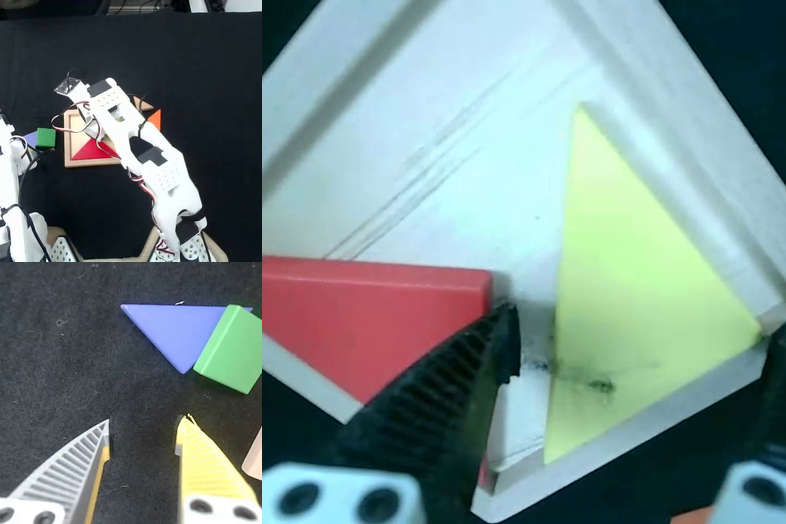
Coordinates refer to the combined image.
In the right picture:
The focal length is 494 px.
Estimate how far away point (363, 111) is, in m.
0.110
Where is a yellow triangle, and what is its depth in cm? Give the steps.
Pixel: (630, 274)
Endpoints: (558, 285), (737, 298)
Size in the image = √((737 − 558)² + (298 − 285)²) = 179 px
Actual size ≈ 4.7 cm
Distance from the camera = focal length × actual size ÷ size in the image = 494 × 4.7 ÷ 179 = 13.0 cm
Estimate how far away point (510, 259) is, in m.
0.128
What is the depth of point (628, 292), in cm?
12.9
